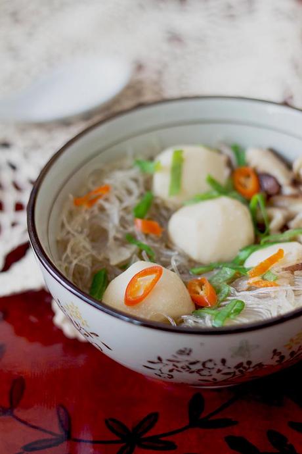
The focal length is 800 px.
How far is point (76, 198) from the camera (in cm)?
37.3
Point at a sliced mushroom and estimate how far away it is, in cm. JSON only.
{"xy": [269, 164], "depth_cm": 38.0}
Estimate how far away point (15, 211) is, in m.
0.406
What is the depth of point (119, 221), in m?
0.372
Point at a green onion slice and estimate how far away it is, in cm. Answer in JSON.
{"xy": [222, 312], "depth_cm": 29.9}
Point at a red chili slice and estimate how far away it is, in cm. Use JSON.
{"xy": [142, 285], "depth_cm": 30.9}
